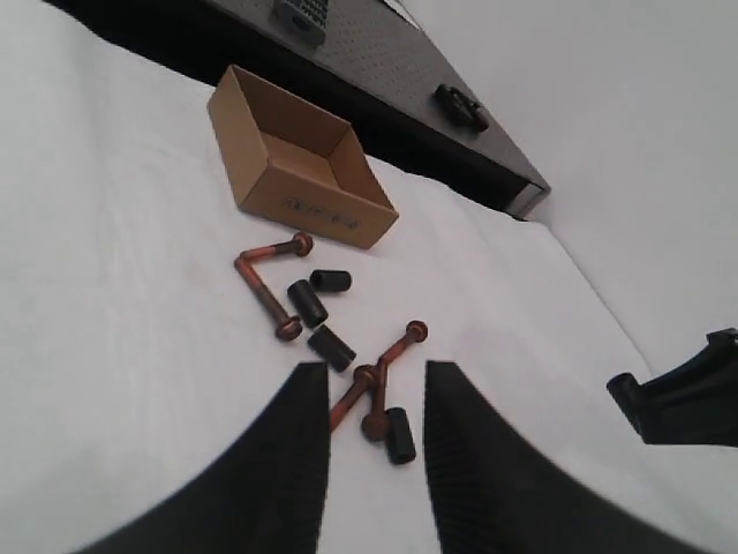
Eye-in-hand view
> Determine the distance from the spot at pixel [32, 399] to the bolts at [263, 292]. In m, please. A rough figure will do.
0.16 m
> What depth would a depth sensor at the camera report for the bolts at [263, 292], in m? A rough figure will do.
0.40 m
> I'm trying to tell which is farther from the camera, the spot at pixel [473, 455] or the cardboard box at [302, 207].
The cardboard box at [302, 207]
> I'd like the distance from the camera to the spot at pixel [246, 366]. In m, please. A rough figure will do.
0.36 m
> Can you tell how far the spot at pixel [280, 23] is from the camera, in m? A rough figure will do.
0.67 m
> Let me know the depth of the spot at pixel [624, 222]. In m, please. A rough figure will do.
0.94 m
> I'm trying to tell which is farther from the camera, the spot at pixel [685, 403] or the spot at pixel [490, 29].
The spot at pixel [490, 29]
